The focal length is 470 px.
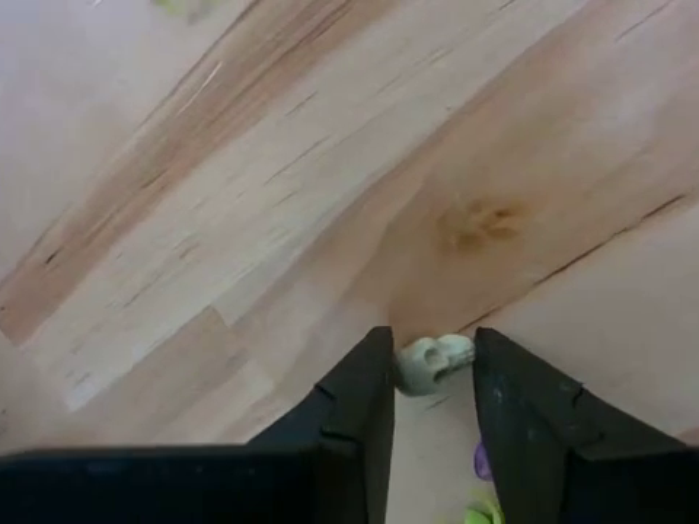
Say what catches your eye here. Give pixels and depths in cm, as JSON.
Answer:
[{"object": "pale skull trinket", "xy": [427, 363], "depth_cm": 10.4}]

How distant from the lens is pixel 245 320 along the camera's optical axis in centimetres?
12.5

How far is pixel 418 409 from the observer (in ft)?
0.380

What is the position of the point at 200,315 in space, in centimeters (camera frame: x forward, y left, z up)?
(12.9, 3.9, -1.4)

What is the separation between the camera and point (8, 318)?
151mm

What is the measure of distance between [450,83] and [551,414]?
0.211ft

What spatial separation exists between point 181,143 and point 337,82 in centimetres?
4.1

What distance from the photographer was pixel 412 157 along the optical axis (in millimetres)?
99

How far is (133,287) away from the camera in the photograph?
13.3 cm

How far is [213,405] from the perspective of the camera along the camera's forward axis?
0.136 metres

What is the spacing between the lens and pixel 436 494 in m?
0.122

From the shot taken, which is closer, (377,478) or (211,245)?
(377,478)

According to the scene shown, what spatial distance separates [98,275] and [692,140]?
145 mm

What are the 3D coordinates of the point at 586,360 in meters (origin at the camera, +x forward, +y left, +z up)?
(0.099, -0.052, -0.022)

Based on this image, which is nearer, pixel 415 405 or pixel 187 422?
pixel 415 405

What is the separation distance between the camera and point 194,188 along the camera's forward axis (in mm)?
118

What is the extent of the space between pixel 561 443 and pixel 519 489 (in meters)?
0.021

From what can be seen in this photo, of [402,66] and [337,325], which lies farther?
[337,325]
